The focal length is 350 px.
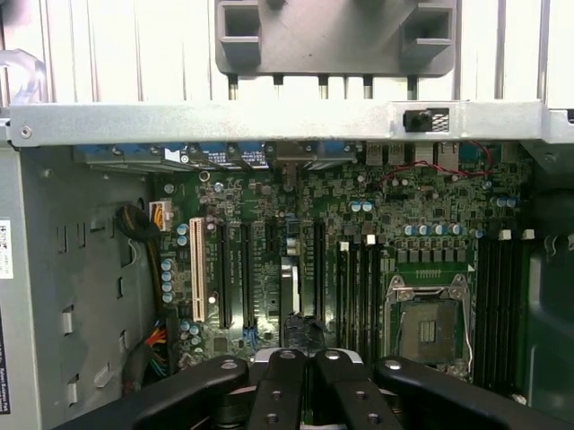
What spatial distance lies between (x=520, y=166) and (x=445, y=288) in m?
0.12

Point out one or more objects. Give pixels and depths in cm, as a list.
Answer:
- gpu [289,288]: 23.2 cm

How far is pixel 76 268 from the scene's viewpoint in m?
0.19

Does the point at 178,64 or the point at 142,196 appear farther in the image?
the point at 178,64

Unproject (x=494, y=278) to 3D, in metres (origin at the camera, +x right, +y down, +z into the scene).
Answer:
(0.182, 0.052, 0.306)

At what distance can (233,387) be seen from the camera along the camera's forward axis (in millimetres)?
94

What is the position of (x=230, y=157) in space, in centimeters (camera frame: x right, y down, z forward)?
(-2.9, -3.3, 18.8)

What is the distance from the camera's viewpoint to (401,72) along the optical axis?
310 millimetres

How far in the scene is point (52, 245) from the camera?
17.1cm

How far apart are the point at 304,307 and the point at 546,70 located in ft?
1.01

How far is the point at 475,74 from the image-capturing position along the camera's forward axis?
1.039 feet

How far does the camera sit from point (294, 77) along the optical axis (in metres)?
0.31

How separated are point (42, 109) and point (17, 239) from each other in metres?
0.06

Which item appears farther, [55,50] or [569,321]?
[55,50]

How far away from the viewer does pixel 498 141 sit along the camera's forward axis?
0.509 ft

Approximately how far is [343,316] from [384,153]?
0.468 feet

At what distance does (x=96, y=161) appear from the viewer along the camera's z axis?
187 mm

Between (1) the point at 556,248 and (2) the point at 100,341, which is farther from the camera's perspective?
(1) the point at 556,248
